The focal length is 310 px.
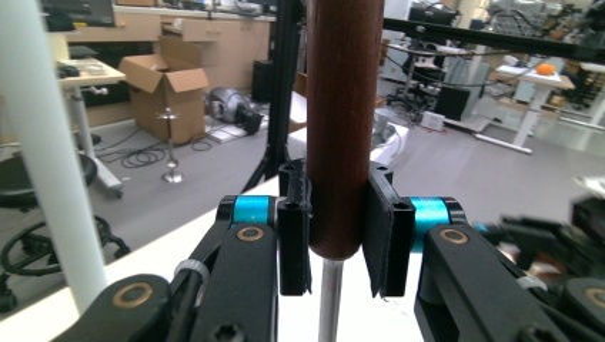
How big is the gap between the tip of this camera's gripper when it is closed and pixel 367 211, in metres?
0.02

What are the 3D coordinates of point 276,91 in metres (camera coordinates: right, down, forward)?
(-0.123, -0.367, 1.437)

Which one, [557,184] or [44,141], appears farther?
[557,184]

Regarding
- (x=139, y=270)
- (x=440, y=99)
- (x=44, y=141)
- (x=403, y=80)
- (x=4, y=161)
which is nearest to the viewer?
(x=44, y=141)

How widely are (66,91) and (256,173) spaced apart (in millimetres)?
1077

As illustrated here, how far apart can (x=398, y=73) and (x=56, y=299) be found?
4471 millimetres

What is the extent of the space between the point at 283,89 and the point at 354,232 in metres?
1.39

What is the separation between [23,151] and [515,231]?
39.8 centimetres

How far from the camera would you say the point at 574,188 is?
235.2cm

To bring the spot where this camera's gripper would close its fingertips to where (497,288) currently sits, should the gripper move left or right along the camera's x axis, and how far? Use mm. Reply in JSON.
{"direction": "right", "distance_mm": 25}

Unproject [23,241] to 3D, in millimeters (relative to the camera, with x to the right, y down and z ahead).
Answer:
(-1068, 270, 1177)

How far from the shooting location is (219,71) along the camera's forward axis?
297.4 cm

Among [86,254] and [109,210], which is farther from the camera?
[109,210]

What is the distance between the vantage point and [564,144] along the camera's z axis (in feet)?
10.76

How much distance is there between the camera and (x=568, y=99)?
143.81 inches

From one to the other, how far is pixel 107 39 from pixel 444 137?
117.56 inches

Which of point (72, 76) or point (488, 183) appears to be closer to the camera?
point (72, 76)

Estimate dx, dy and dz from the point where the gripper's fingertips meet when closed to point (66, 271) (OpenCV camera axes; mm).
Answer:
(-136, 47, 51)

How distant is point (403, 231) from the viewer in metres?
0.07

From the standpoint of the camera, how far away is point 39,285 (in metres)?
1.12

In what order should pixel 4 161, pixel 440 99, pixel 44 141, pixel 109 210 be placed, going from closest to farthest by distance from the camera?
1. pixel 44 141
2. pixel 4 161
3. pixel 109 210
4. pixel 440 99

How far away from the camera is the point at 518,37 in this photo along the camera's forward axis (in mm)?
873

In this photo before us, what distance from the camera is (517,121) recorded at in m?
3.65

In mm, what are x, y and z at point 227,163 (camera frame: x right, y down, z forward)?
(-504, -53, 2084)

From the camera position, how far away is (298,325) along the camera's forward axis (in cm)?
40.9

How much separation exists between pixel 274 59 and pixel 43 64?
4.445 feet

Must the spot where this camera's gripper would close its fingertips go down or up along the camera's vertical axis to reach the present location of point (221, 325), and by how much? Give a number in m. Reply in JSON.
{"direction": "down", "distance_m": 0.016}
